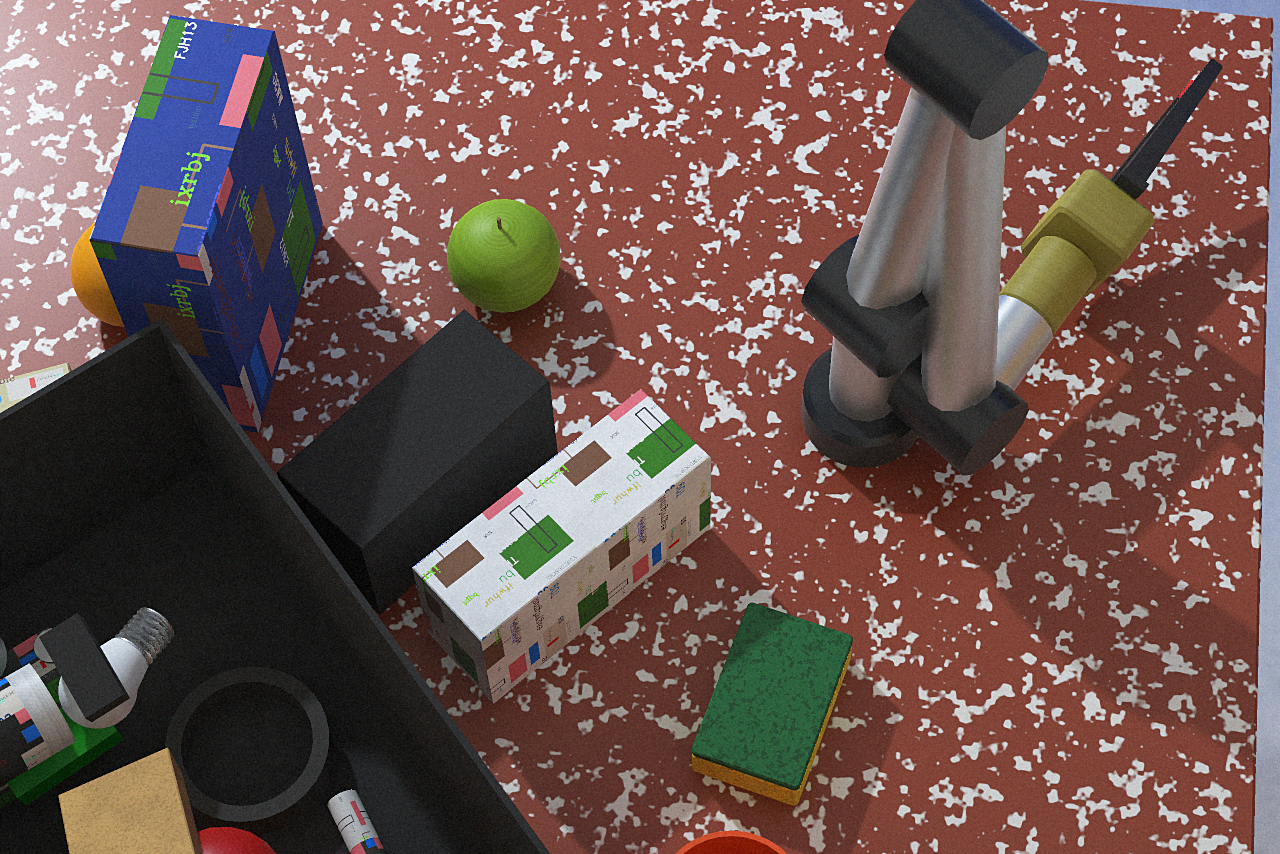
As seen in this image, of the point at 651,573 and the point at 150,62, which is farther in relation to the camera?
the point at 150,62

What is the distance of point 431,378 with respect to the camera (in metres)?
1.48

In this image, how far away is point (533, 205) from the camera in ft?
5.41

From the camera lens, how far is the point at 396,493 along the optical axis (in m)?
1.45

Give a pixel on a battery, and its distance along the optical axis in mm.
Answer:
[355,824], 1428 mm

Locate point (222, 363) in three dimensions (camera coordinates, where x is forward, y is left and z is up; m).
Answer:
(1.498, 0.248, 0.038)

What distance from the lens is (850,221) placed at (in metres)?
1.64

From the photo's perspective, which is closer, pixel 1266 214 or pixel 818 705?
pixel 818 705

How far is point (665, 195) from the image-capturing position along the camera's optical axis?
1.65 metres

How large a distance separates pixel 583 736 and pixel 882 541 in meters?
0.22

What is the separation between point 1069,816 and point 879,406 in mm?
266

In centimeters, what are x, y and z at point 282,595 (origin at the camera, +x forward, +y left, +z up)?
(151.7, 21.6, -10.2)

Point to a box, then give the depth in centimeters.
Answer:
(423,455), 145.8 centimeters

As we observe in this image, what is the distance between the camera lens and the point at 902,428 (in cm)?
152.5

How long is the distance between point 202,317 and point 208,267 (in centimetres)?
5.0

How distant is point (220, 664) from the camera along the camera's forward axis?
4.910 ft

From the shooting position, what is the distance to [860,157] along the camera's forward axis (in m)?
1.66

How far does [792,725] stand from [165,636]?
360mm

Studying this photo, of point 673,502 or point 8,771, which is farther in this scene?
point 673,502
